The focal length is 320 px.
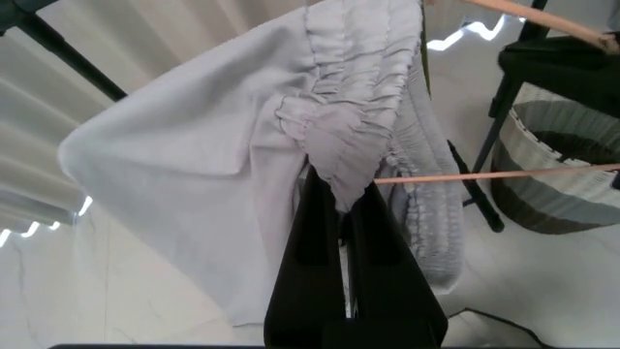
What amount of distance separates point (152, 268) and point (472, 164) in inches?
58.36

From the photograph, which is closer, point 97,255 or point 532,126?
point 532,126

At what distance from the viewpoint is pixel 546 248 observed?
3.584ft

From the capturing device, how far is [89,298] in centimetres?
148.5

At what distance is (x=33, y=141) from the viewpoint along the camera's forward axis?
1.27 m

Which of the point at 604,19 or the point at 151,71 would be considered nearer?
the point at 151,71

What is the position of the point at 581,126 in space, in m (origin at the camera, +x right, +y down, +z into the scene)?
(0.889, -0.157, 1.017)

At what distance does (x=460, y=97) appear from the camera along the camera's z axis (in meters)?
1.41

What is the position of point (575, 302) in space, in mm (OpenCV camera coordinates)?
(859, 411, 1003)

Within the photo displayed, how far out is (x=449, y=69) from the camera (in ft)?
4.90

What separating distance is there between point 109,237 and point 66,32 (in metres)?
1.04

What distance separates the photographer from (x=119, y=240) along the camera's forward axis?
5.218 feet

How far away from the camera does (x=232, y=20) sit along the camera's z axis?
1.13 meters

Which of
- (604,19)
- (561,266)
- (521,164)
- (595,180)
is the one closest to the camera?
(595,180)

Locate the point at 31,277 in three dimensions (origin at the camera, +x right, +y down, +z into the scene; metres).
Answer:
(-1.453, 0.541, 1.639)

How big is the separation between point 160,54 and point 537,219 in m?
1.44

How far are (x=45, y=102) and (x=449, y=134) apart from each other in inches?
63.28

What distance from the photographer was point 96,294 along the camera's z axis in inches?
58.51

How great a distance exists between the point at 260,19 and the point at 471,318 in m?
1.17

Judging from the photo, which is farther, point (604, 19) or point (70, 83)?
point (604, 19)

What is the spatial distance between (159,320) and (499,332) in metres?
1.27

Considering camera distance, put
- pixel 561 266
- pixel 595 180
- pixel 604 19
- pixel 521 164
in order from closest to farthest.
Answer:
pixel 595 180 < pixel 521 164 < pixel 561 266 < pixel 604 19

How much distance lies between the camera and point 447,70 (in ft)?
4.90
